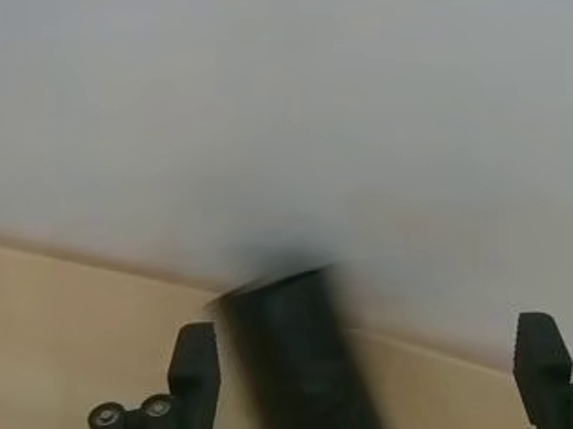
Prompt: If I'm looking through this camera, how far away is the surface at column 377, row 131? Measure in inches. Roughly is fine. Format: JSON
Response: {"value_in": 9}

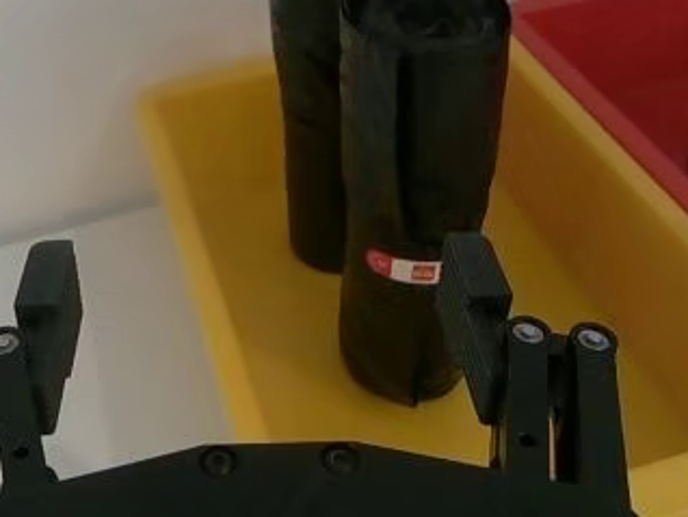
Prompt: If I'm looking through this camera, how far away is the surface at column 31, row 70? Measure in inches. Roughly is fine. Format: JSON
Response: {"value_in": 14}

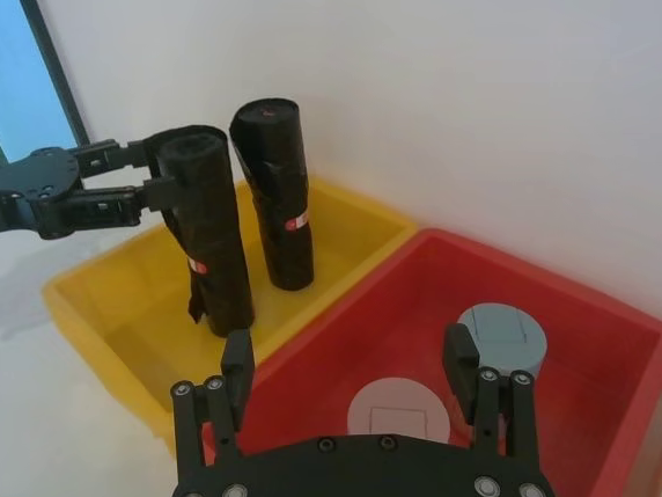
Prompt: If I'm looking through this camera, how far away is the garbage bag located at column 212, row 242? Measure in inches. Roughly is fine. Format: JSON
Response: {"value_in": 12}

